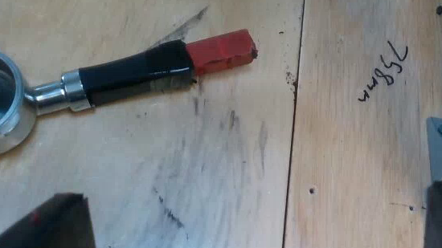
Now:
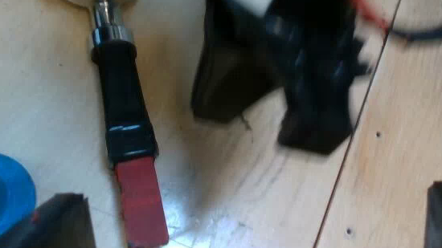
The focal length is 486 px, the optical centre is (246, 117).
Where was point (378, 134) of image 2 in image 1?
[311, 191]
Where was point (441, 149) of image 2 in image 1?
[376, 187]
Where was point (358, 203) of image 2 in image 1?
out of view
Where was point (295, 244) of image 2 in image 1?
out of view
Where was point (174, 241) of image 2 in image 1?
out of view
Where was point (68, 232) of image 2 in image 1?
on the gripper
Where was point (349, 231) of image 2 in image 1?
out of view
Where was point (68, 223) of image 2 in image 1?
on the gripper
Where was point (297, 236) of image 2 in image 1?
out of view
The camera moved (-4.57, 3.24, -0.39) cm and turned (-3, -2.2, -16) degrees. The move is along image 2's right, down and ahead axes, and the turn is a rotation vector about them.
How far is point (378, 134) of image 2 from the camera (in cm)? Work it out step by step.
Match in image 1: (311, 191)
Lens distortion: small
With the camera's turn undone = (311, 191) rotated by (3, 2.2, 16) degrees = (310, 183)
Disparity in x = 310 - 378 = -68 px
Pixels from centre = 310 - 246 = 64 px
Depth = (focal length * move right - pixels from centre * move ahead) / disparity = (486 * (-4.57) - 64 * (-0.39)) / (-68) = (-2221.02 - (-24.96)) / (-68) = -2196.06 / (-68) = 32.3 cm
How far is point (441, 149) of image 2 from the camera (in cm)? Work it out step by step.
Match in image 1: (376, 187)
Lens distortion: small
With the camera's turn undone = (376, 187) rotated by (3, 2.2, 16) degrees = (374, 198)
Disparity in x = 374 - 441 = -67 px
Pixels from centre = 374 - 246 = 128 px
Depth = (focal length * move right - pixels from centre * move ahead) / disparity = (486 * (-4.57) - 128 * (-0.39)) / (-67) = (-2221.02 - (-49.92)) / (-67) = -2171.1 / (-67) = 32.4 cm
